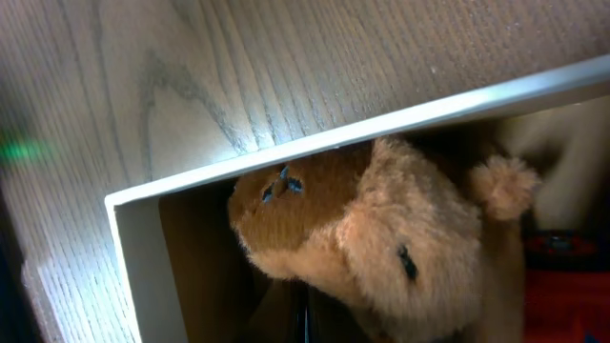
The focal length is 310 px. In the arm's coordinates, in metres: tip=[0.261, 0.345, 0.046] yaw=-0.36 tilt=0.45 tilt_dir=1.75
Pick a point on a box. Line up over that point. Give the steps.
Box: pixel (195, 290)
Where the gripper would land: (333, 234)
Offset right in the image ≈ -0.025 m
Offset up in the image ≈ 0.002 m
Image right, in the arm's axes = (cos(yaw), sin(yaw)) = (cos(-0.36), sin(-0.36)) = (0.936, -0.352)
Image up, in the arm's axes = (-sin(yaw), cos(yaw)) = (0.352, 0.936)
Move = offset right × image right + offset up × image up = -0.025 × (0.936, -0.352) + 0.002 × (0.352, 0.936) = (-0.023, 0.011) m
Goal = tip + move = (0.261, 0.345) + (-0.023, 0.011) = (0.238, 0.356) m
Length of the move = √((-0.023)² + 0.011²) = 0.025 m
Already lined up (within 0.02 m)? 0.025 ≥ 0.02, so no
